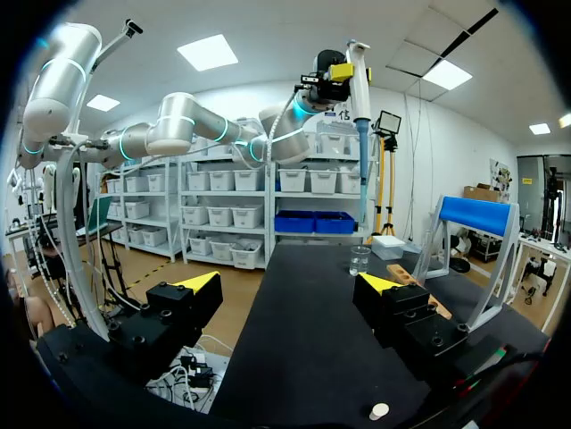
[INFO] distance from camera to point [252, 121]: 194 centimetres
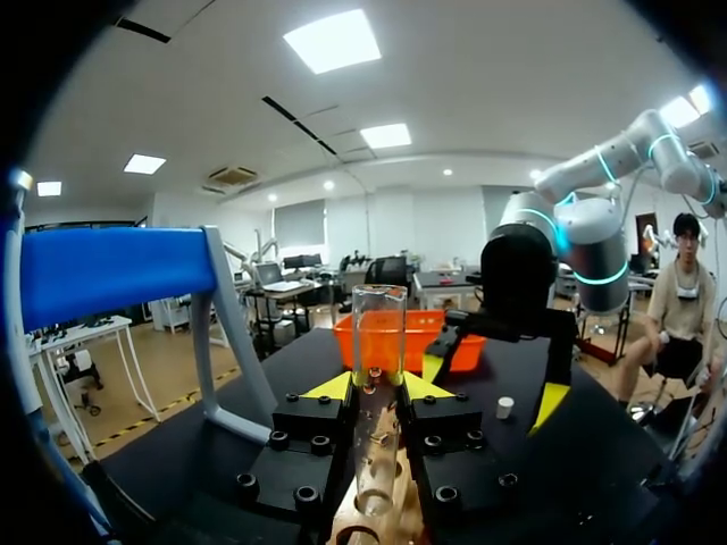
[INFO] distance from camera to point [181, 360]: 201 centimetres
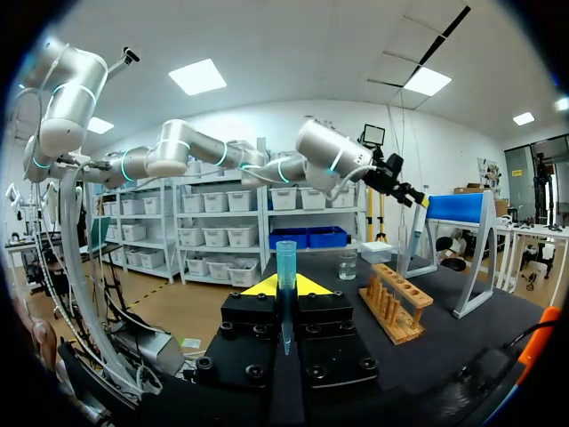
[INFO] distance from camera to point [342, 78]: 198 centimetres
